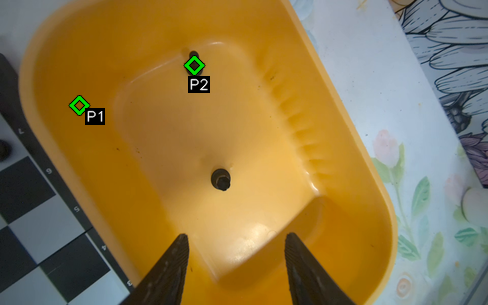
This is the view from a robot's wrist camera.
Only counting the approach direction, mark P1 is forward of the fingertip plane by 5.0 cm.
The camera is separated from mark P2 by 15.3 cm.
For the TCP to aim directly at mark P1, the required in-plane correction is 10.1 cm left and 6.0 cm up.
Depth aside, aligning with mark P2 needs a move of 3.7 cm left and 8.0 cm up.
